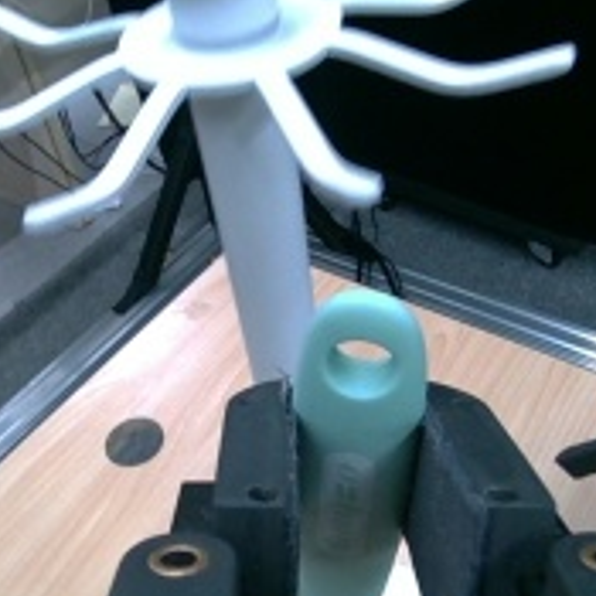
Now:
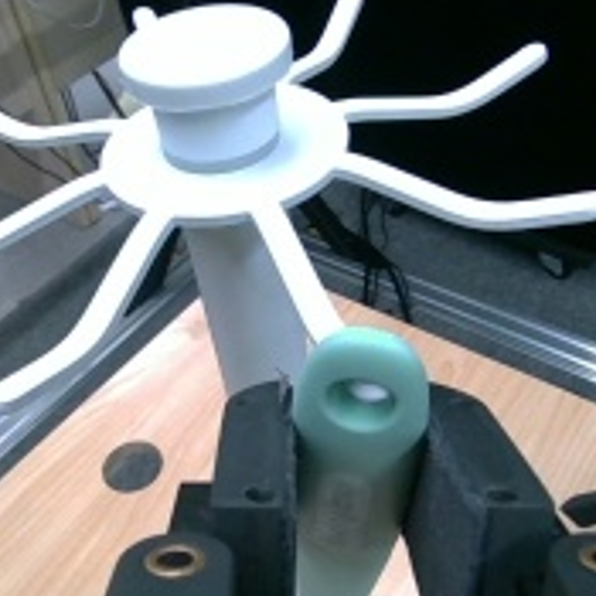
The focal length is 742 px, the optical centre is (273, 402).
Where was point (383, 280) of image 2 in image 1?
[375, 273]
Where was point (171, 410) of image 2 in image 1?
[172, 386]
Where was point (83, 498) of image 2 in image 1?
[87, 473]
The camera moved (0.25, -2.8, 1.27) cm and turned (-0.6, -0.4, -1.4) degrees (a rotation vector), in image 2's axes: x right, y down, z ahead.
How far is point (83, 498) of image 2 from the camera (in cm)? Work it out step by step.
In image 1: (87, 473)
Lens distortion: small
Without the rotation = (87, 473) rotated by (0.6, 0.4, 1.4) degrees = (91, 461)
Shift in y = 461 - 498 = -37 px
Pixels from centre = 461 - 402 = 59 px
Depth = (focal length × move down - pixels from centre × move ahead) / shift = (742 × (-2.8) - 59 × 1.27) / (-37) = (-2077.6 - 74.93) / (-37) = -2152.53 / (-37) = 58.2 cm
